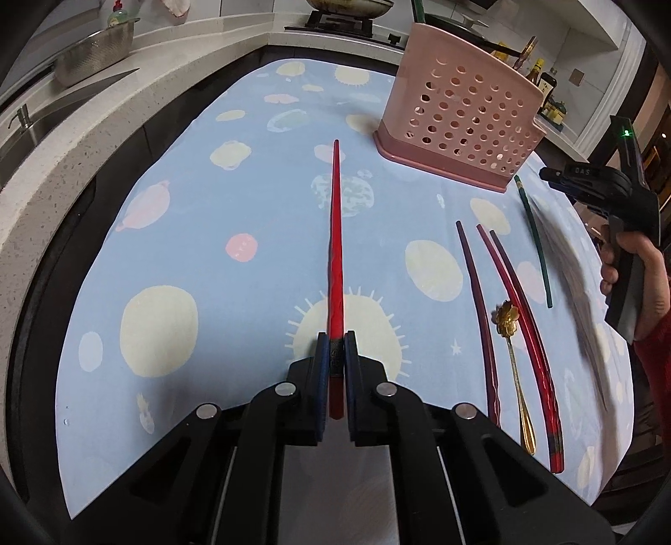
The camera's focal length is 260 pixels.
Which has more distance from the camera: the bench near x=188, y=218 or the pink holder near x=456, y=122?
Answer: the pink holder
What's the distance to the red chopstick near x=335, y=234 from the camera position? Measure in inches. No need to be exact.
Answer: 7 in
Which is closest to the camera between point x=222, y=234 and point x=206, y=89?
Answer: point x=222, y=234
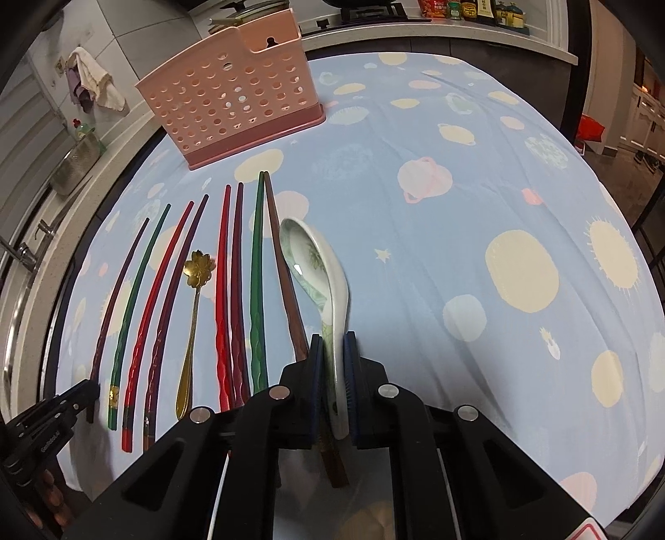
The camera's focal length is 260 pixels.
Which has more distance from the camera: the ceramic spoon near x=320, y=274 or point x=380, y=389?
Answer: the ceramic spoon near x=320, y=274
What's the distance to point x=301, y=293 from the camera position? Measure in inches. No need to be exact.
Answer: 6 in
Which is closest to the camera between point x=439, y=240 and point x=378, y=491?
Answer: point x=378, y=491
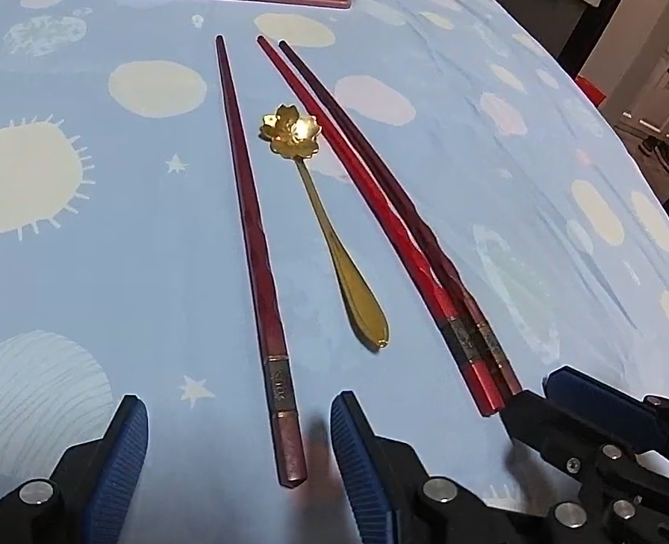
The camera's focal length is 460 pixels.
Which has more distance from the camera: point x=478, y=456 or point x=316, y=102?
Answer: point x=316, y=102
What's the distance to the single dark chopstick near x=253, y=246 from the camera position? Measure in inches. No need to be exact.
Answer: 6 in
Which is closest to the camera between point x=35, y=94 and point x=588, y=198?
Answer: point x=35, y=94
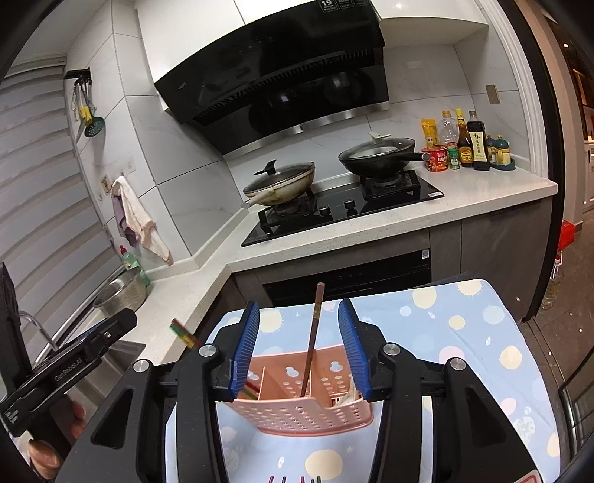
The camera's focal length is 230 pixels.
Which has more distance from the camera: point x=248, y=437 or point x=360, y=170?
Answer: point x=360, y=170
What's the distance to point x=145, y=393 from the camera position? Measure in inches. No need to be exact.
Answer: 2 in
Which is closest to the camera between point x=440, y=369 and point x=118, y=216?
Answer: point x=440, y=369
